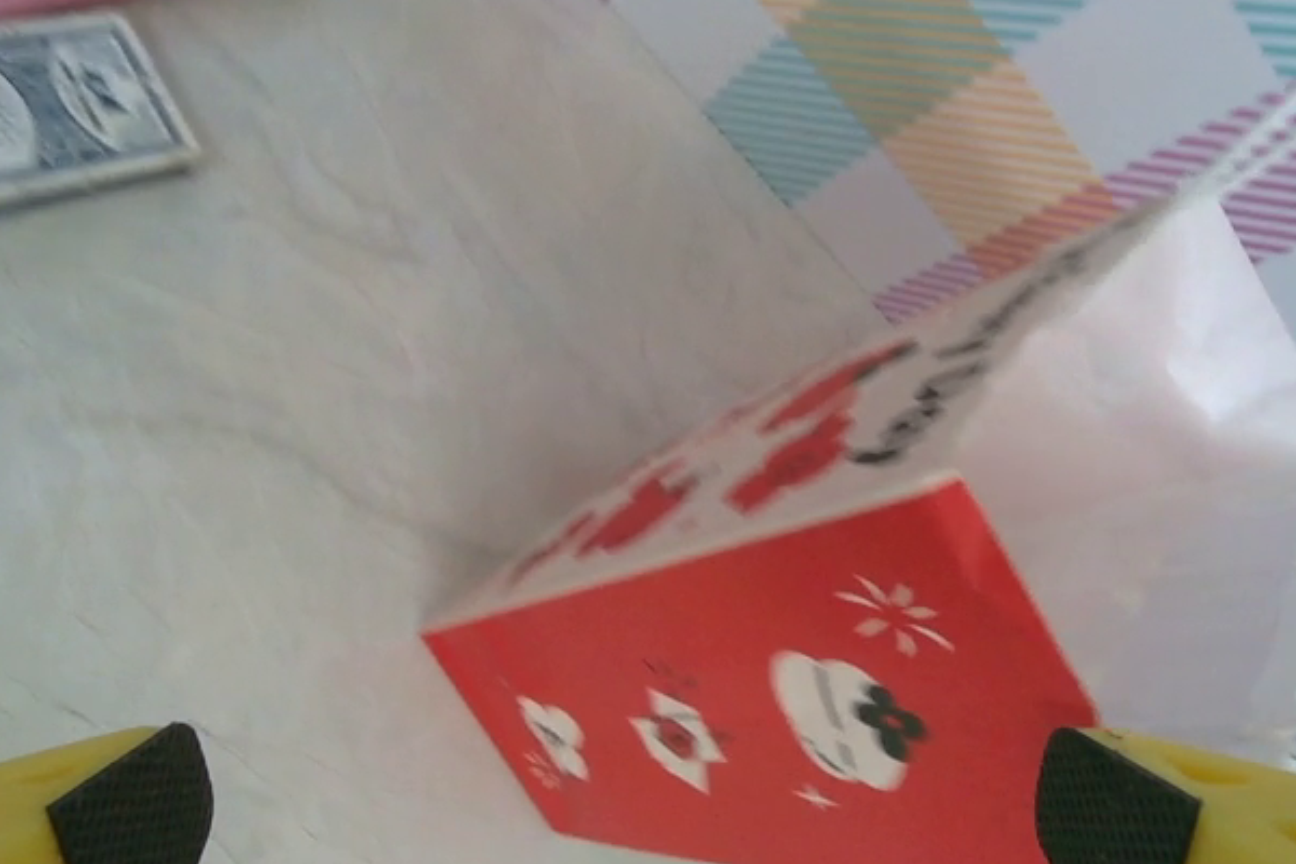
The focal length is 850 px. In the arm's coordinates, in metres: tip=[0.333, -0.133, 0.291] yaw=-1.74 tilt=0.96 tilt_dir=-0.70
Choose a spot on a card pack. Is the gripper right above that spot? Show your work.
Card pack: pixel (57, 106)
Going straight down, the gripper lands at: (177, 755)
Error right in the image ≈ -0.080 m
Error up in the image ≈ 0.231 m
Image right, in the arm's axes = (cos(yaw), sin(yaw)) = (cos(-1.74), sin(-1.74)) = (-0.168, -0.986)
Image up, in the arm's axes = (-sin(yaw), cos(yaw)) = (0.986, -0.168)
Move = error right * image right + error up * image up = -0.080 * (-0.168, -0.986) + 0.231 * (0.986, -0.168) = (0.241, 0.040) m
Target = tip + move = (0.333, -0.133) + (0.241, 0.040) = (0.574, -0.093) m
Distance to move = sqrt(0.241^2 + 0.040^2) = 0.244 m
Lined up (within 0.02 m)? 0.244 >= 0.02, so no
